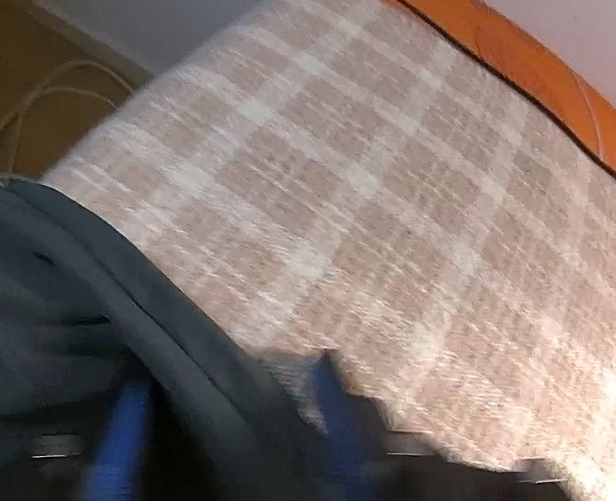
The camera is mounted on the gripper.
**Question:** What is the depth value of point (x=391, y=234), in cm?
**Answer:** It's about 14.9 cm away.

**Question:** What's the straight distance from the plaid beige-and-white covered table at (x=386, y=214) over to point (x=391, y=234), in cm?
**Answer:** Close to 0.7 cm.

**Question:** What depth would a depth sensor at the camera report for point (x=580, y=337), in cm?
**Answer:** Point (x=580, y=337) sits about 15.5 cm away.

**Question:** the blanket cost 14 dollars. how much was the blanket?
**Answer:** it was 14 dollars.

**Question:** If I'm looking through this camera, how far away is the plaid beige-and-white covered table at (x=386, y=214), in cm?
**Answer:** Its depth is about 15.1 cm.

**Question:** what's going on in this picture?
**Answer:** it's a tilted, slightly blurry view of a surface covered in checked fabric, with dark cloth on the left, something orange at the top right and blurry black and blue gripper parts at the bottom.

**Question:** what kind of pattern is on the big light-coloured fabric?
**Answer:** it has a plaid pattern of pale stripes crossing over a beige-pink background.

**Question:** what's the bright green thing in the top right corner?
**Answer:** the thing in the top right corner is orange, not green.

